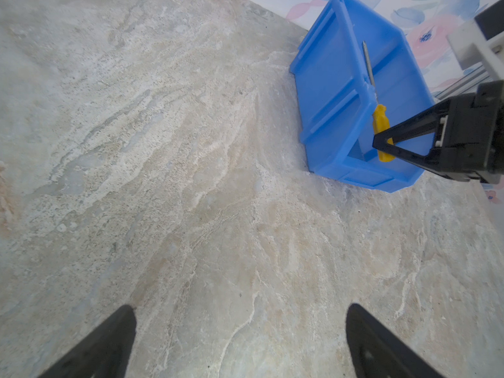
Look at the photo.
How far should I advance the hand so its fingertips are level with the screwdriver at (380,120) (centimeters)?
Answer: 22 cm.
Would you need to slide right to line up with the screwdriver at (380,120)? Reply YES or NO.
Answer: YES.
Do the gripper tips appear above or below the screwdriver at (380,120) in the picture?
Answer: Below.
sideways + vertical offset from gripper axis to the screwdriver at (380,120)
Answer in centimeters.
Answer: Right 17 cm, up 3 cm.
